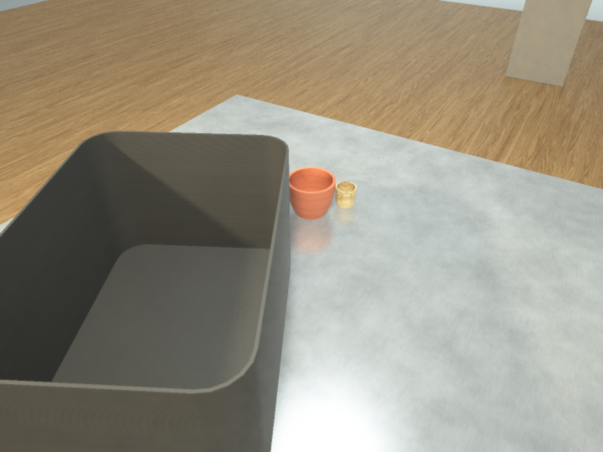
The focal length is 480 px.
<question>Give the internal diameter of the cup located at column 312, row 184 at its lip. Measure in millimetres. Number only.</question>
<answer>67</answer>
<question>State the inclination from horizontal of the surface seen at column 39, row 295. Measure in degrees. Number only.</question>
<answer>90</answer>
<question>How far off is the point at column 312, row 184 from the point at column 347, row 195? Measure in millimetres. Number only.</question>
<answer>60</answer>
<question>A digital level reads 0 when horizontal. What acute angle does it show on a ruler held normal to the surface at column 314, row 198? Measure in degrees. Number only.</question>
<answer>3</answer>
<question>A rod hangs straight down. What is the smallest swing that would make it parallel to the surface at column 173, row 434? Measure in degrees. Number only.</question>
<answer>0</answer>
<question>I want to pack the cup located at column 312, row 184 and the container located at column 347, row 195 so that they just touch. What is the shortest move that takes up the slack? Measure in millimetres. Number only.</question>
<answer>8</answer>
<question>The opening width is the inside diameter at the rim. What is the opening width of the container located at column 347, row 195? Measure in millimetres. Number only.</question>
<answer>30</answer>
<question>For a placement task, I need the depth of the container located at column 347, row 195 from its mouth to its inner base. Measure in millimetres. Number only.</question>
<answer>24</answer>
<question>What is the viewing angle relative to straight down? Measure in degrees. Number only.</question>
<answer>52</answer>
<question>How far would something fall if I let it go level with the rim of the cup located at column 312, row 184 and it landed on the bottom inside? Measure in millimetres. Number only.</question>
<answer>50</answer>
